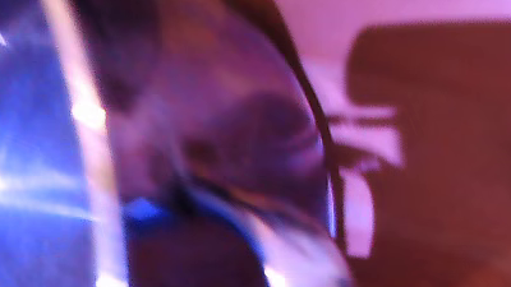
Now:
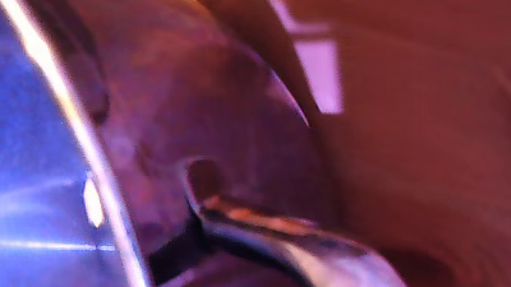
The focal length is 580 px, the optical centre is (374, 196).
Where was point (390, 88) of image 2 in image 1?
[408, 138]
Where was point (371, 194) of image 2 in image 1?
[389, 242]
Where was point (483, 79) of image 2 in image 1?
[498, 127]
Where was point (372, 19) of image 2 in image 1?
[391, 73]
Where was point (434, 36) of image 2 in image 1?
[450, 87]
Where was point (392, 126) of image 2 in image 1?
[410, 175]
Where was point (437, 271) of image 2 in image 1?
out of view
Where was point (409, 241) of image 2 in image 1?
out of view
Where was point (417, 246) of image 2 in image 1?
out of view
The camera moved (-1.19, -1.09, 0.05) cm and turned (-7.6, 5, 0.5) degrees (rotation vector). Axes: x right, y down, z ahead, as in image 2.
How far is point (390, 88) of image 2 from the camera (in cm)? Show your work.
In image 1: (408, 138)
Lens distortion: small
Without the rotation = (408, 138) rotated by (7.6, -5, -0.5) degrees = (357, 59)
Disparity in x = 357 - 390 = -33 px
Pixels from centre = 357 - 374 = -17 px
Depth = (focal length * move right - pixels from centre * move ahead) / disparity = (580 * (-1.19) - (-17) * 0.05) / (-33) = (-690.2 - (-0.85)) / (-33) = -689.35 / (-33) = 20.9 cm
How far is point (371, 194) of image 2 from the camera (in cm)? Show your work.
In image 1: (389, 242)
Lens distortion: small
Without the rotation = (389, 242) rotated by (7.6, -5, -0.5) degrees = (338, 165)
Disparity in x = 338 - 371 = -33 px
Pixels from centre = 338 - 374 = -36 px
Depth = (focal length * move right - pixels from centre * move ahead) / disparity = (580 * (-1.19) - (-36) * 0.05) / (-33) = (-690.2 - (-1.8)) / (-33) = -688.4 / (-33) = 20.9 cm
